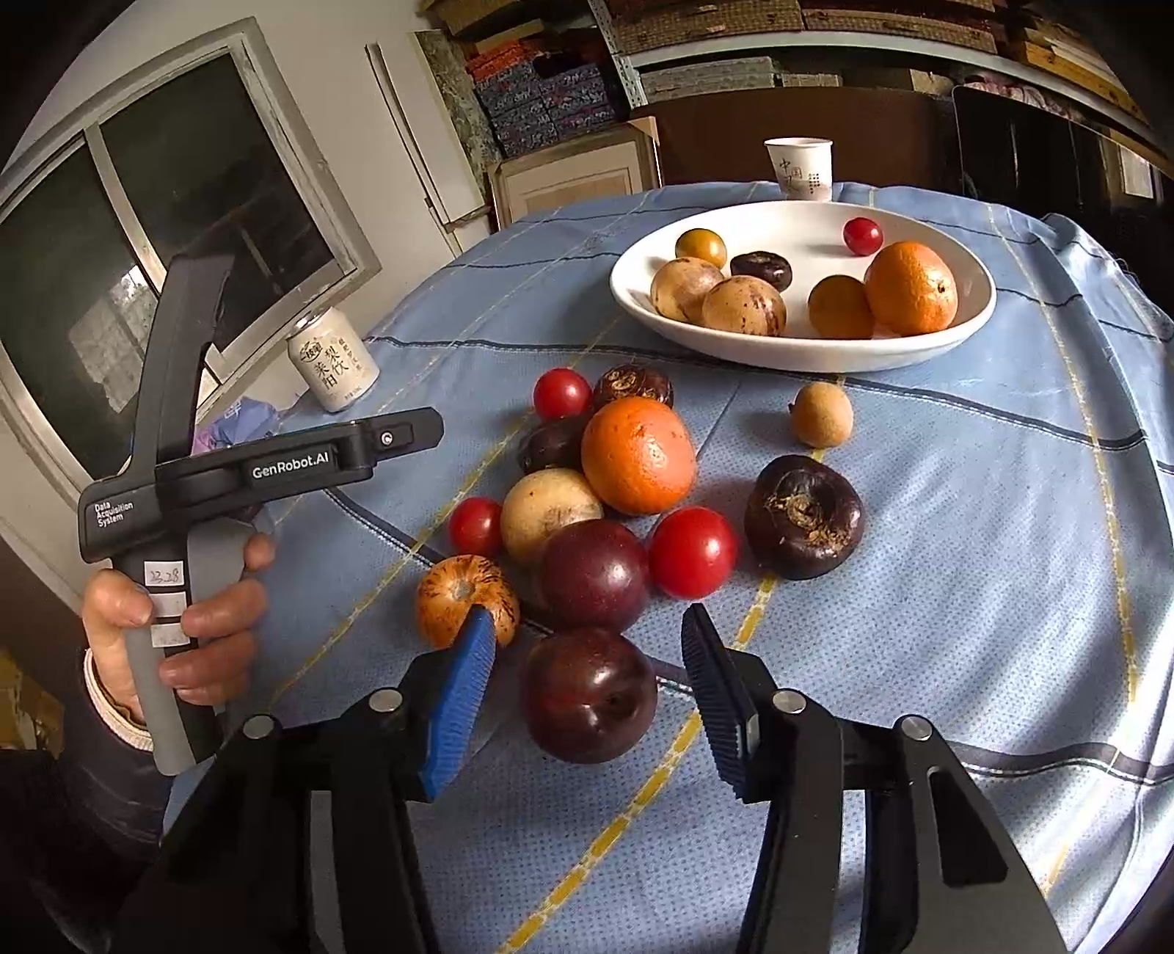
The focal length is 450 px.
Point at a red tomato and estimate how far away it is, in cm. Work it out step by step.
Pixel: (560, 392)
Opposite edges: (532, 397), (591, 387)
Size in the image = √((591 − 532)² + (397 − 387)²) = 60 px
True size ≈ 2.9 cm
Distance = focal length × true size ÷ size in the image = 450 × 2.9 ÷ 60 = 21.8 cm
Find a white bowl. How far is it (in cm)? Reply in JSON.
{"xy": [805, 233], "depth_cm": 29.9}
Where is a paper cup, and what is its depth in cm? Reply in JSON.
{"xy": [800, 160], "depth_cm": 31.3}
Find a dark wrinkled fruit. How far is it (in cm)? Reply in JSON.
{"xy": [805, 514], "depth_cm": 14.0}
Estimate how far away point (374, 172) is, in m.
1.043
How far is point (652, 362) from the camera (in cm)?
25.3
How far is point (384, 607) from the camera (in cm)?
19.4
